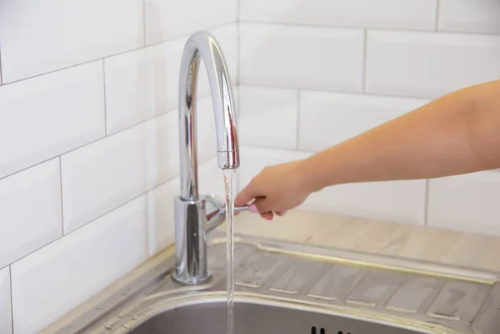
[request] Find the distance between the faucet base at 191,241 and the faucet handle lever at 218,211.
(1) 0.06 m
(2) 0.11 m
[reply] (1)
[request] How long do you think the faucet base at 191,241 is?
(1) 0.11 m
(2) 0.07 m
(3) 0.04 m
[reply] (1)
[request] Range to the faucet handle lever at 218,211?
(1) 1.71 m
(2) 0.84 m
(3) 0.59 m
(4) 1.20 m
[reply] (1)
